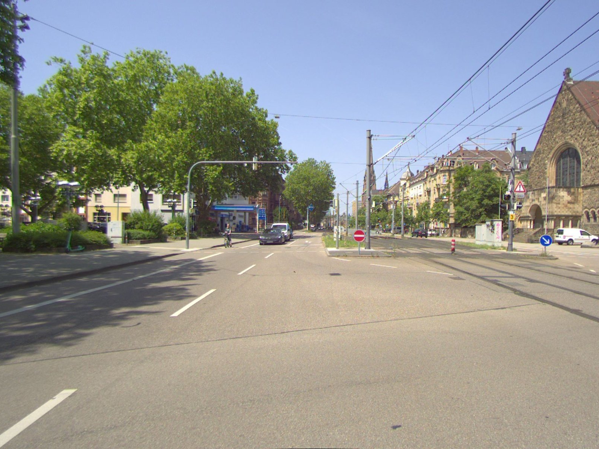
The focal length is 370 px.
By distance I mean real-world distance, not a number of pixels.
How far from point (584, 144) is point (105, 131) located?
57.8 m

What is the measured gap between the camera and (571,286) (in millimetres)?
9102

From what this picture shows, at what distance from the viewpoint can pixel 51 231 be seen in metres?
19.5

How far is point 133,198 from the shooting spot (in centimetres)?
6833

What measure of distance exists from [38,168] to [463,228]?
63356 millimetres

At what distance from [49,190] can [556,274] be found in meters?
63.9

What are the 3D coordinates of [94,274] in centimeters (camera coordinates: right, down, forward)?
(-641, 152, 1188)

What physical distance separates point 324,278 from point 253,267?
12.8ft

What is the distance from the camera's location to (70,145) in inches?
1685

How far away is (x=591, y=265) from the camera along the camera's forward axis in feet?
45.4

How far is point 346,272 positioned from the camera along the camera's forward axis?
1180cm

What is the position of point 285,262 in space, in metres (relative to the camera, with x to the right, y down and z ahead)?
(-0.54, 1.48, 14.97)

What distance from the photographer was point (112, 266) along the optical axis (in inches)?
571

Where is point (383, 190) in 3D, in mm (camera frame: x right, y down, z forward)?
(13329, -5192, 57739)

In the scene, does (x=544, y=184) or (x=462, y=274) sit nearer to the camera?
(x=462, y=274)

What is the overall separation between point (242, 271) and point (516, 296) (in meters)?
8.11

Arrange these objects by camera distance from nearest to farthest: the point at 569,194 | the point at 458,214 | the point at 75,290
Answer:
1. the point at 75,290
2. the point at 569,194
3. the point at 458,214

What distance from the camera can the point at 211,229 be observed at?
47571 millimetres

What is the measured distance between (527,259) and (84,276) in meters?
17.6

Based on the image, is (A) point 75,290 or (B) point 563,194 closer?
(A) point 75,290

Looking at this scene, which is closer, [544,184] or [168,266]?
[168,266]

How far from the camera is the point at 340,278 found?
1050 cm

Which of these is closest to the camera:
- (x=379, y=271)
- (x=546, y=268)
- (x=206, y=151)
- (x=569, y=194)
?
(x=379, y=271)
